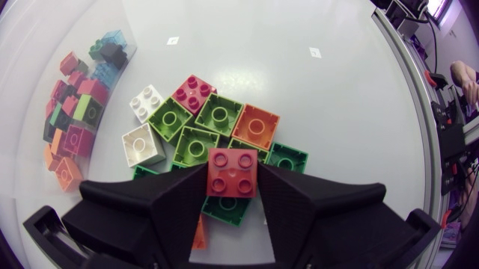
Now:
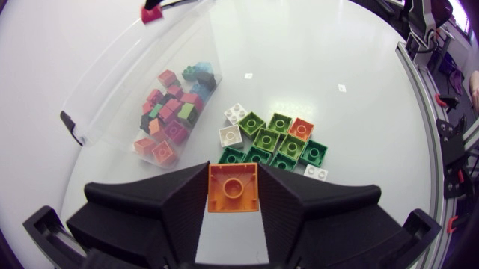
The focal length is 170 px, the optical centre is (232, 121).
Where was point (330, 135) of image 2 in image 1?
[305, 127]
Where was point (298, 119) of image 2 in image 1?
[249, 108]
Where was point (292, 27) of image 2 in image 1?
out of view
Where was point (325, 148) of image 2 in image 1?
[303, 155]
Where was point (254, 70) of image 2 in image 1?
[182, 32]
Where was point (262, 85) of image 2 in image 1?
[192, 52]
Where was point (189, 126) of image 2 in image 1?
[93, 129]
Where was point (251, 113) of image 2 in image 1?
[170, 101]
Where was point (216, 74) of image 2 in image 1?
[129, 44]
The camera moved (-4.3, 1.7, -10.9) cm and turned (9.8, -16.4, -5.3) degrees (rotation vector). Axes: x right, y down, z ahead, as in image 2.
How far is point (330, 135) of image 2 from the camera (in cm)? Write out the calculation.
Match in image 1: (305, 127)
Lens distortion: too large to triangulate
Depth by eye ≈ 23.8 cm
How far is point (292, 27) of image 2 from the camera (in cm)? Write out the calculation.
Match in image 1: out of view, so can't triangulate
Depth by eye ≈ 42.5 cm
